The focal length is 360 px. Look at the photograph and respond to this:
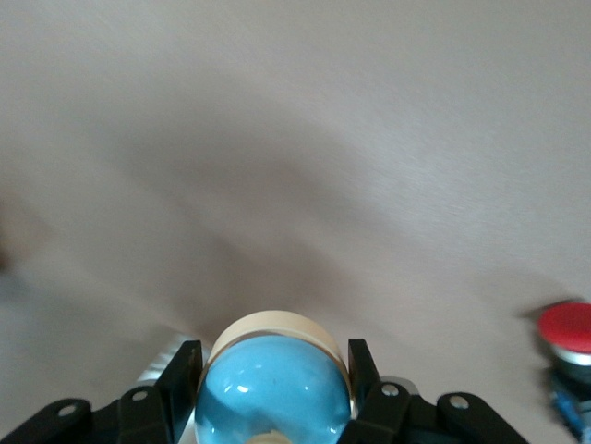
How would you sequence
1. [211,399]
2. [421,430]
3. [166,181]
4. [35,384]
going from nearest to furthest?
1. [421,430]
2. [211,399]
3. [166,181]
4. [35,384]

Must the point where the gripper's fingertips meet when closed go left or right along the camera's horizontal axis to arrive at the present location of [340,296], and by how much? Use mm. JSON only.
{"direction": "right", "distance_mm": 36}

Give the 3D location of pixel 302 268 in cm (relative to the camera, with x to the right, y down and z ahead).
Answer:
(0.3, 2.7, 21.1)

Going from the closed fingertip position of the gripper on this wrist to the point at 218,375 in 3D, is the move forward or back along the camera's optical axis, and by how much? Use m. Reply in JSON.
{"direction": "back", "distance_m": 0.039}

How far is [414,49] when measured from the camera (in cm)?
18.6

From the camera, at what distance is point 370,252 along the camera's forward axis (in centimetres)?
20.6

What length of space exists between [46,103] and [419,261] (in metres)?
0.234

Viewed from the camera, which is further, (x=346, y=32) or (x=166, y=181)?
(x=166, y=181)

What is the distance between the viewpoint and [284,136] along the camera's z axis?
0.199 metres

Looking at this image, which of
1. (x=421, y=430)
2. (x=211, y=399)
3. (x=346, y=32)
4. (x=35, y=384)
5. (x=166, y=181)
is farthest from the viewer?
(x=35, y=384)

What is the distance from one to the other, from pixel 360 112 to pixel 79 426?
0.178 meters

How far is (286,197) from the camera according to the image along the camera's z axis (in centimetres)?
20.5

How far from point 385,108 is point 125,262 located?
0.178 m

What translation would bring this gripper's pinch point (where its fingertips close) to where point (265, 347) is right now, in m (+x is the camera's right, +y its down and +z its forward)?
(0.000, -0.016, -0.038)

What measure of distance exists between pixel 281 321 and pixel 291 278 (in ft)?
0.239

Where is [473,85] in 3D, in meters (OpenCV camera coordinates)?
(0.093, -0.073, 0.187)

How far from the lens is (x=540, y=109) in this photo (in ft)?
0.612

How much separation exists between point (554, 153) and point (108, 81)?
0.249 m

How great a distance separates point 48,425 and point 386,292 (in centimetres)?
16.5

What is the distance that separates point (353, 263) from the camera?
8.19 inches

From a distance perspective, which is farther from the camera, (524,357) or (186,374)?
(524,357)

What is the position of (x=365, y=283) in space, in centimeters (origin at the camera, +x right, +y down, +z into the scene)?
(4.0, 3.5, 21.0)

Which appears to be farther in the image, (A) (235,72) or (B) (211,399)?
(A) (235,72)

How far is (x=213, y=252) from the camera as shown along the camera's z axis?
0.701 feet

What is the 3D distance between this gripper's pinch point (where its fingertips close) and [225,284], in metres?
0.066

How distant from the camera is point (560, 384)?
19.8 centimetres

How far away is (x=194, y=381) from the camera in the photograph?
5.53 inches
